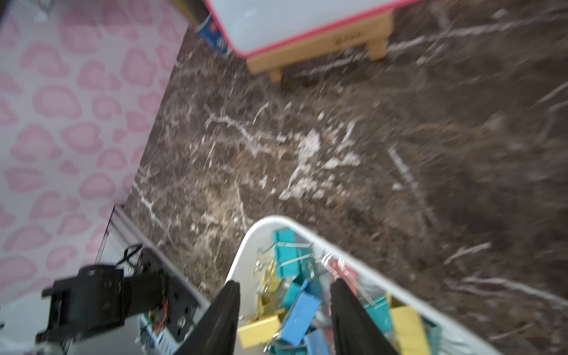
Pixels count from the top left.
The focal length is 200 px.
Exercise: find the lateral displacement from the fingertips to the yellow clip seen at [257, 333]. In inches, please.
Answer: left 1.0 inches
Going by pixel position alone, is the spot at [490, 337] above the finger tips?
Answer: no
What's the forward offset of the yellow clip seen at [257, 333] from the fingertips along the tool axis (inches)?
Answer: 2.2 inches
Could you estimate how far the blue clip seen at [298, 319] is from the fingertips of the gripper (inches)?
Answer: 5.0 inches
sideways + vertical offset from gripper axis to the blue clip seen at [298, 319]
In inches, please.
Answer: right 0.6 inches and down 4.5 inches
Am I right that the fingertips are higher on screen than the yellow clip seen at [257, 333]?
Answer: yes
